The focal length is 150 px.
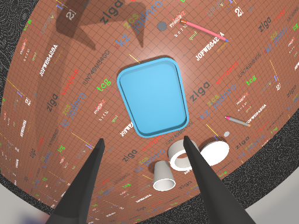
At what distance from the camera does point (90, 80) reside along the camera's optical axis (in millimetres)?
361

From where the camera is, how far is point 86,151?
0.475m

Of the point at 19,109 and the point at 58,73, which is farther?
the point at 19,109

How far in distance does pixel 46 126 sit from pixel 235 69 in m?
0.627

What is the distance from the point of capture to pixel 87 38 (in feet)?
1.016

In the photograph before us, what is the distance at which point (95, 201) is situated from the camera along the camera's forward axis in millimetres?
651

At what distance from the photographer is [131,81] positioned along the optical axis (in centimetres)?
36.7

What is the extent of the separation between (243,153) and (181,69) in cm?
46.1

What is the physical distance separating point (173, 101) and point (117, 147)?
0.778 feet

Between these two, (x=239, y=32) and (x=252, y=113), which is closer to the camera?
(x=239, y=32)

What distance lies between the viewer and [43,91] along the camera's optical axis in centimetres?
36.5

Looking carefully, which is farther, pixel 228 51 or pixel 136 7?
pixel 228 51

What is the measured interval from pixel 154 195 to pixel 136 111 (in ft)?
1.505

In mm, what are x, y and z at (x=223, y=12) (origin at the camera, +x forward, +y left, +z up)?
(288, -190, 256)

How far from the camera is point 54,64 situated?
332mm

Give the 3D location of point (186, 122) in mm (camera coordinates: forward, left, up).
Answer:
(415, -106, -29)

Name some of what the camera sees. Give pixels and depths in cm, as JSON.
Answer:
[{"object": "pen", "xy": [203, 29], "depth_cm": 30.5}, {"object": "coin", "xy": [162, 25], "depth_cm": 30.6}, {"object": "cup", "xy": [163, 174], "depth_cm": 44.4}, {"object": "bowl", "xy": [215, 152], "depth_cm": 50.2}, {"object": "tray", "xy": [154, 97], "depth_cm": 39.0}]

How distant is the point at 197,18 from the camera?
0.298 m
